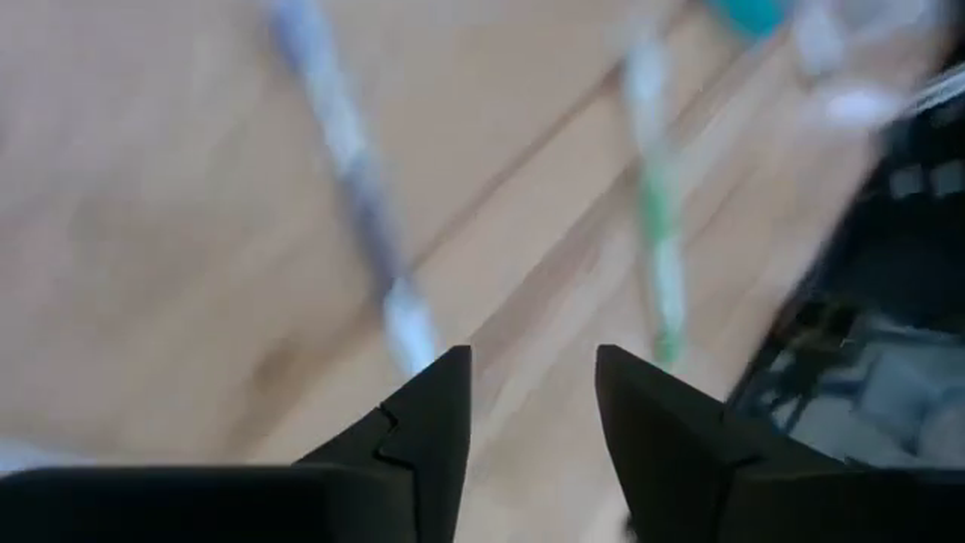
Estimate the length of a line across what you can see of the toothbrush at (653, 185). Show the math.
True size ≈ 18.7 cm
Edge pixels: (641, 40), (669, 363)
Size in the image = √((669 - 641)² + (363 - 40)²) = 324 px
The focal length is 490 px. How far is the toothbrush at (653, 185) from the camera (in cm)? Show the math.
Depth = focal length · true size / size in the image = 490 · 18.7 / 324 = 28.3 cm
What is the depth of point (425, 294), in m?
0.211
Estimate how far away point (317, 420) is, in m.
0.191
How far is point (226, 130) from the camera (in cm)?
16.6
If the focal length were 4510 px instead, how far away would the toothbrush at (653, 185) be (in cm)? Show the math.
Depth = focal length · true size / size in the image = 4510 · 18.7 / 324 = 260.3 cm
